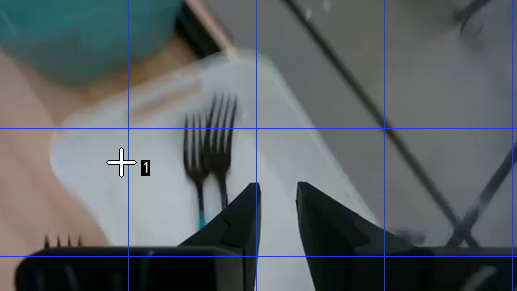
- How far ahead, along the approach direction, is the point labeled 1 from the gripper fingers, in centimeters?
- 8.7 cm
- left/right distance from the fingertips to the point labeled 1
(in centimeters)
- 11.4 cm to the left
